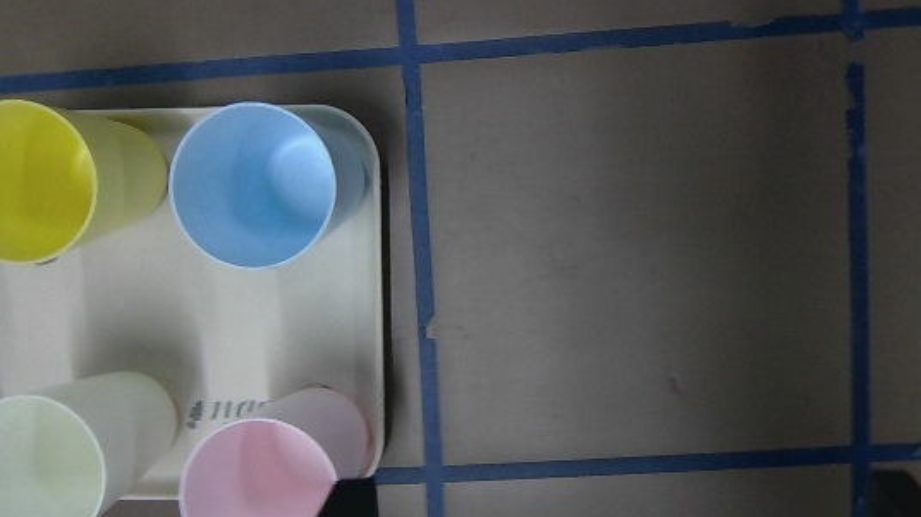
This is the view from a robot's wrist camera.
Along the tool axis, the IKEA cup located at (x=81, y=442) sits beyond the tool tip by 0.221 m.
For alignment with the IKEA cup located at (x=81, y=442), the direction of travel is left.
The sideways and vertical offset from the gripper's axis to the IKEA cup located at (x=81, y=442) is 0.247 m left and 0.085 m down.
